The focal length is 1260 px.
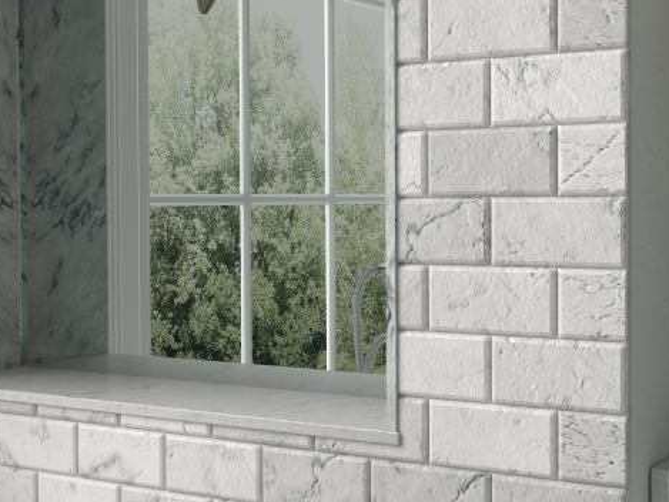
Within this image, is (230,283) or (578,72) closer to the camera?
(578,72)

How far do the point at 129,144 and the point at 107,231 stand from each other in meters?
0.12

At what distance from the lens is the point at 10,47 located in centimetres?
176

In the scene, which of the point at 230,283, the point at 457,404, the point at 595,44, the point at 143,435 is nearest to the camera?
the point at 595,44

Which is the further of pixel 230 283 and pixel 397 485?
pixel 230 283

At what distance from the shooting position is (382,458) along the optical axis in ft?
4.29

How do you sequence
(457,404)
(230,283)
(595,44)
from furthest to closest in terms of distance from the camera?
(230,283) > (457,404) > (595,44)

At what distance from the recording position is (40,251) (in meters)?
1.77

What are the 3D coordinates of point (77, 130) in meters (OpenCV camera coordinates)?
(-0.36, -0.17, 1.73)

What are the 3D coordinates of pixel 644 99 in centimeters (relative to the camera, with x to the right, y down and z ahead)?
(29, -14, 121)

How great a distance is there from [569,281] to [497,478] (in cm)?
21

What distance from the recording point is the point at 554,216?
3.94 ft

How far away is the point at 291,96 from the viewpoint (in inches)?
61.2

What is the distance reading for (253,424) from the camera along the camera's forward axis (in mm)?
1376

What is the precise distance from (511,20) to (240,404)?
0.54 m

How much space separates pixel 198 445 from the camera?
1418 mm

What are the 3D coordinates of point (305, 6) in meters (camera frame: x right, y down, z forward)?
(-0.04, -0.30, 1.54)

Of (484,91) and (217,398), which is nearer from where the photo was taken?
(484,91)

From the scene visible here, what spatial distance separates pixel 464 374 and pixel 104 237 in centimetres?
65

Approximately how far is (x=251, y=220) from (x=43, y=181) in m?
0.36

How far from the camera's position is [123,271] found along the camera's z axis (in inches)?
66.9

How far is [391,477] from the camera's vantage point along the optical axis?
1.30 metres

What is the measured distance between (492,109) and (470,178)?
71 millimetres
